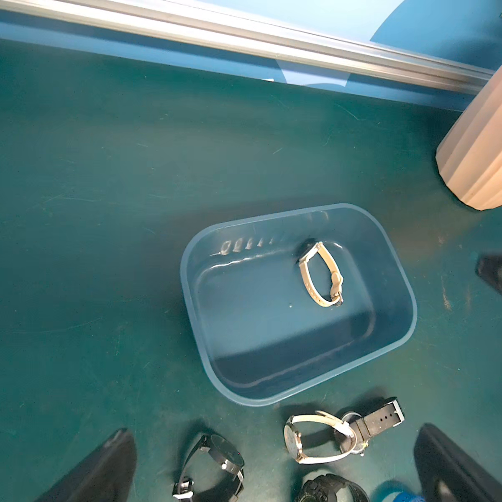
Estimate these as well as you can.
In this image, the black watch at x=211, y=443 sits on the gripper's left.
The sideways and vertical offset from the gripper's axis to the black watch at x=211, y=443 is 5.6cm left and 15.1cm down.
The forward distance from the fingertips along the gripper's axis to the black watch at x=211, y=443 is 8.9cm.
